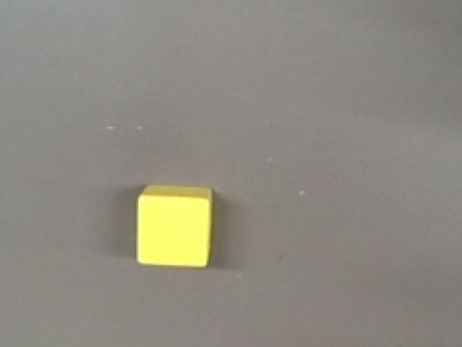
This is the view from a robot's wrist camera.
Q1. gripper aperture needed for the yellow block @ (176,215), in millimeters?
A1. 51 millimeters.

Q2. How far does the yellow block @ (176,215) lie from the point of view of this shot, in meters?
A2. 0.521 meters.

